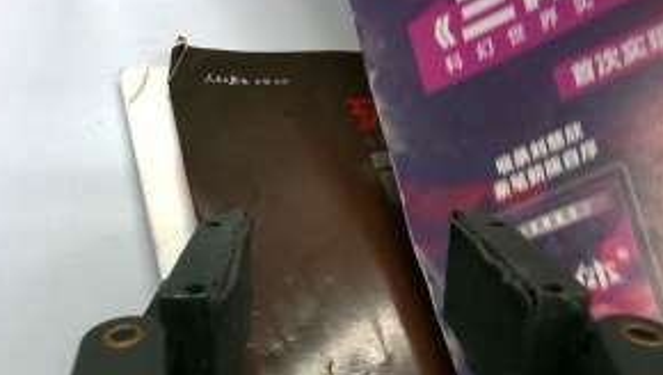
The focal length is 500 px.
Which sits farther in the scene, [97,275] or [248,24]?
[248,24]

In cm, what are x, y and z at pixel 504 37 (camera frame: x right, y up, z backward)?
(5.1, 4.4, -15.2)

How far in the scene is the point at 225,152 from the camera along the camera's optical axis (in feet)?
0.531

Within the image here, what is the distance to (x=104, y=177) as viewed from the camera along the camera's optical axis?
0.493ft

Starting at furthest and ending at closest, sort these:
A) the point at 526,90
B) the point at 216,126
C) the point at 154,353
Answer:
1. the point at 216,126
2. the point at 526,90
3. the point at 154,353

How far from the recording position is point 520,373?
0.075 metres

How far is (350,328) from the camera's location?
136 mm

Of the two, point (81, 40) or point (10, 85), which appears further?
point (81, 40)

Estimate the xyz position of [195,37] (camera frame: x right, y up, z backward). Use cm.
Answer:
(-5.6, 6.1, -20.3)

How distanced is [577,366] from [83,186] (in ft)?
0.447

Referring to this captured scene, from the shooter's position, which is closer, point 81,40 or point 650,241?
point 650,241

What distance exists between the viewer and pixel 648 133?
12.9 cm

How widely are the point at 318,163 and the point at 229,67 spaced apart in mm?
54

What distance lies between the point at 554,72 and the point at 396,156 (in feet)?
0.173

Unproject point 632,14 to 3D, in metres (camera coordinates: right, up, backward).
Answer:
(0.078, 0.045, -0.134)

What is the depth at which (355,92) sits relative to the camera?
199 millimetres

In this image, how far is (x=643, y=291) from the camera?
0.124m

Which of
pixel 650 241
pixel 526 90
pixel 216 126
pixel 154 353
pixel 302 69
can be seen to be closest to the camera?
pixel 154 353

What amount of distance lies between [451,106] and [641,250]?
6.6cm

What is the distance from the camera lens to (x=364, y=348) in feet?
0.436

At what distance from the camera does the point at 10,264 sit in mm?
126

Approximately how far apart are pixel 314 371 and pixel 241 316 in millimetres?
48

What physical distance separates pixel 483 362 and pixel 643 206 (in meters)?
0.072
